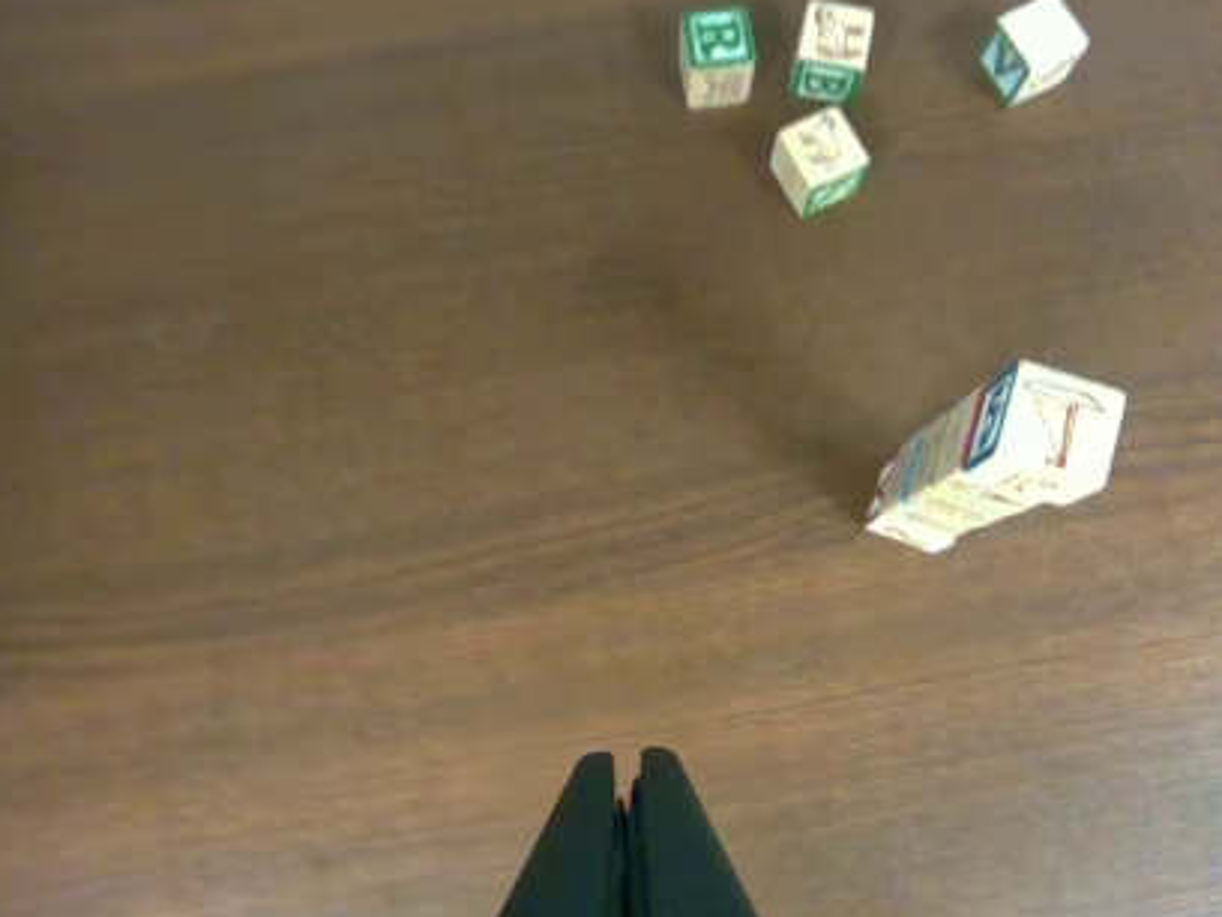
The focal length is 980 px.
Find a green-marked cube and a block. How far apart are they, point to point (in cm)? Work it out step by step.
Green-marked cube: pixel (717, 34), depth ≈ 43.1 cm
Block: pixel (1037, 46), depth ≈ 42.7 cm
Gap in the image plane ≈ 14.2 cm
Depth gap = 43.1 - 42.7 = 0.4 cm
Total distance = √(gap in the image plane² + depth gap²) = √(14.2² + 0.4²) = 14.2 cm
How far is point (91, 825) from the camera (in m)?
0.392
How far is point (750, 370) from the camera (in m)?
0.429
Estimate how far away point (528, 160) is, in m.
0.453
